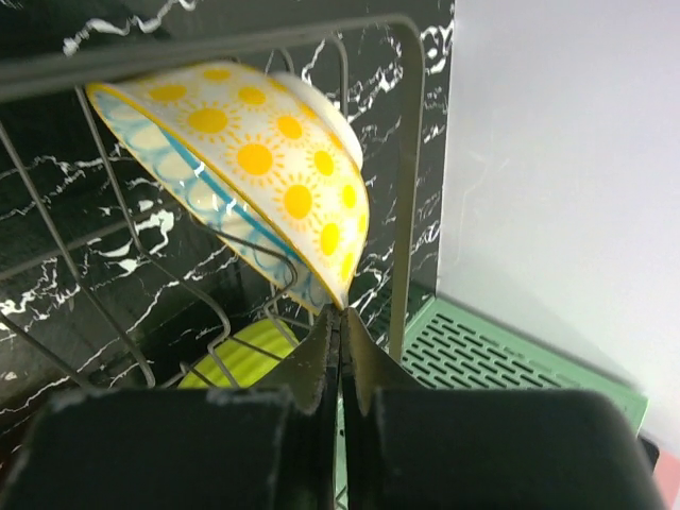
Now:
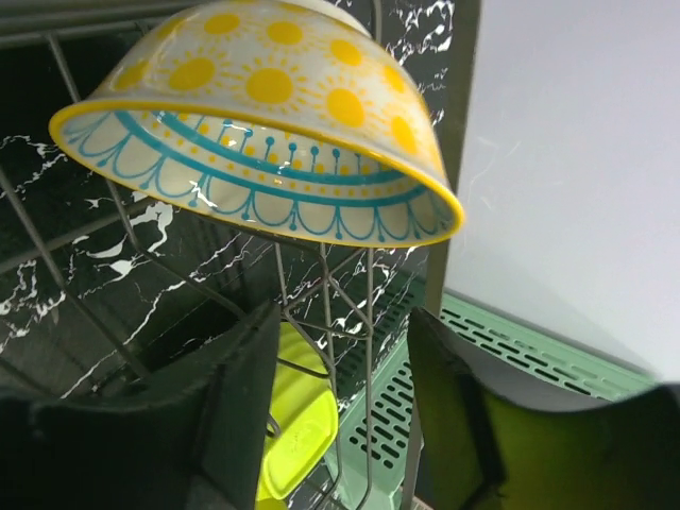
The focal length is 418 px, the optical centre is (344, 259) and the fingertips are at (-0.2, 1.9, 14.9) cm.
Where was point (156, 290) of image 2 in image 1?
[158, 286]
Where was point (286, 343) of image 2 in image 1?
[269, 337]
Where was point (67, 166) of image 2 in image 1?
[85, 181]
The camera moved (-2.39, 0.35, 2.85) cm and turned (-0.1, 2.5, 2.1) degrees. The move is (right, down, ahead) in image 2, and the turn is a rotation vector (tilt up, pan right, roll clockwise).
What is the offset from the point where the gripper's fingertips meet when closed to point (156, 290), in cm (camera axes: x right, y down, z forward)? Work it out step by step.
In image 1: (158, 286)
Lens distortion: small
Without the rotation = (158, 286) rotated by (0.1, -2.5, -2.1) degrees = (137, 293)
Parallax in x = 137 − 156 = -19 px
Pixels from centre = 137 − 344 = -207 px
Depth = (focal length × move right − pixels from centre × move ahead) ÷ parallax = (418 × (-2.39) − (-207) × 2.85) ÷ (-19) = (-999.02 − (-589.95)) ÷ (-19) = -409.07 ÷ (-19) = 21.5 cm
Right of the camera = (x − centre x) × depth ÷ focal length = (156 − 344) × 21.5 ÷ 418 = -9.7 cm
Down from the camera = (y − centre y) × depth ÷ focal length = (290 − 259) × 21.5 ÷ 418 = 1.6 cm
Offset = (right, down, depth) − fingertips = (-9.7, 1.6, 21.5) − (-0.2, 1.9, 14.9) = (-9.5, -0.3, 6.6) cm
Is that point where the fingertips would close? no
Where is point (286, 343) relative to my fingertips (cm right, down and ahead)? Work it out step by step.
In image 1: (269, 337)
Lens distortion: small
Without the rotation = (269, 337) rotated by (0.1, -2.5, -2.1) degrees = (253, 340)
Parallax in x = 253 − 286 = -33 px
Pixels from centre = 253 − 344 = -91 px
Depth = (focal length × move right − pixels from centre × move ahead) ÷ parallax = (418 × (-2.39) − (-91) × 2.85) ÷ (-33) = (-999.02 − (-259.35)) ÷ (-33) = -739.67 ÷ (-33) = 22.4 cm
Right of the camera = (x − centre x) × depth ÷ focal length = (286 − 344) × 22.4 ÷ 418 = -3.1 cm
Down from the camera = (y − centre y) × depth ÷ focal length = (343 − 259) × 22.4 ÷ 418 = 4.5 cm
Offset = (right, down, depth) − fingertips = (-3.1, 4.5, 22.4) − (-0.2, 1.9, 14.9) = (-2.9, 2.6, 7.5) cm
Is that point where the fingertips would close? no
